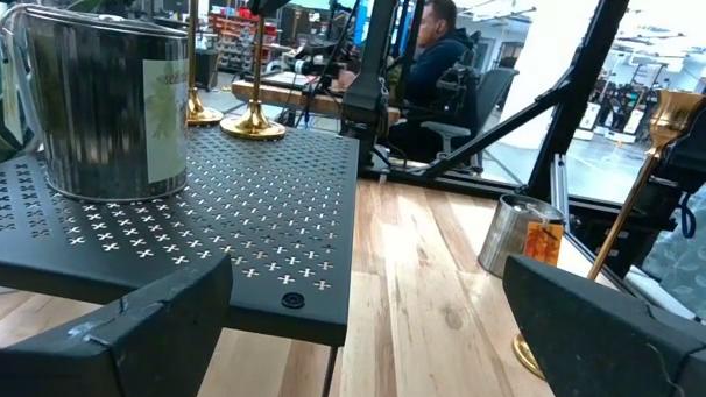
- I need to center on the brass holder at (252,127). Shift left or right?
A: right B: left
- B
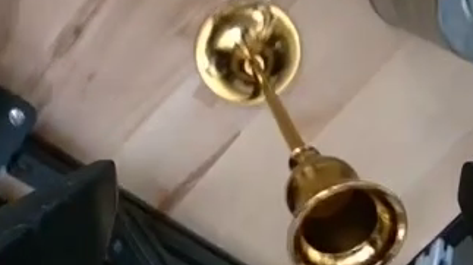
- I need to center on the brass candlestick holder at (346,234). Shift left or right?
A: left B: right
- B
